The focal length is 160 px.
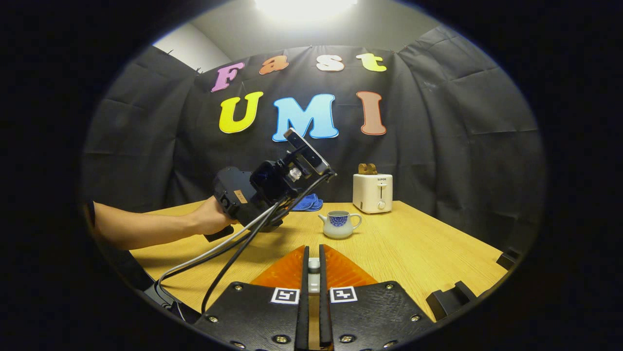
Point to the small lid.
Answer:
(314, 265)

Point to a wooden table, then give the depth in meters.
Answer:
[413, 243], 0.265 meters

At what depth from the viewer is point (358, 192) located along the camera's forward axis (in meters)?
0.620

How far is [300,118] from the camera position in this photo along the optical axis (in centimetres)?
76.7

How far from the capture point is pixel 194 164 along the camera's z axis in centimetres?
75.8

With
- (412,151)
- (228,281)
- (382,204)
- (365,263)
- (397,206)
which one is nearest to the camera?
(228,281)

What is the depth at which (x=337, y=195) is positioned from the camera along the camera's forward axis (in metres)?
0.783

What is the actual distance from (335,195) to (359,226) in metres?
0.360

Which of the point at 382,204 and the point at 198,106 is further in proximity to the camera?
the point at 198,106

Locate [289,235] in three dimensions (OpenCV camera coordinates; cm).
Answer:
(-6.2, 17.1, 38.7)

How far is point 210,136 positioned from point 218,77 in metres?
0.615

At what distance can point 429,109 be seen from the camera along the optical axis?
0.599 metres

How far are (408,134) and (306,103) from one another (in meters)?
0.603

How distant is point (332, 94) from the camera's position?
757 mm

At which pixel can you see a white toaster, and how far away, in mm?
(372, 193), 529 mm

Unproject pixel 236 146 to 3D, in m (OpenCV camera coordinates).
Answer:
(-0.435, -0.212, 0.797)

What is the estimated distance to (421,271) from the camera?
0.164 m

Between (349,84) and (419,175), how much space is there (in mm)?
717

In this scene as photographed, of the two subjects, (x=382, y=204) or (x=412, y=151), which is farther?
(x=412, y=151)

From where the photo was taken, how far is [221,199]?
7.51 inches
